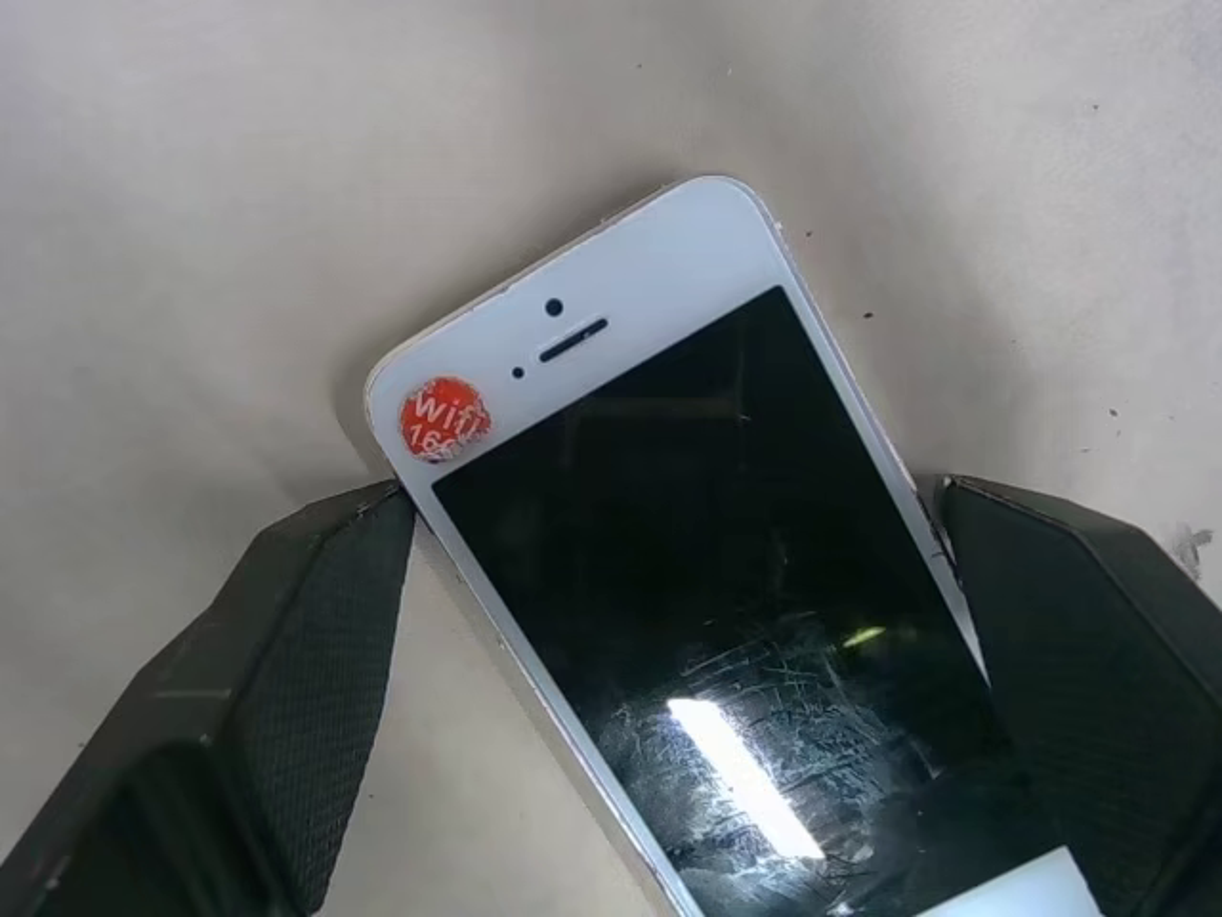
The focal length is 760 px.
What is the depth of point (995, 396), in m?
0.10
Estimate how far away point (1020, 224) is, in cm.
9.7
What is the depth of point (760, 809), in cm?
10.3
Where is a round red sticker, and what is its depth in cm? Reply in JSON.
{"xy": [443, 419], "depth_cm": 9.5}
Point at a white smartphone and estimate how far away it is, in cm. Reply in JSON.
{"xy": [783, 711], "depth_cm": 10.1}
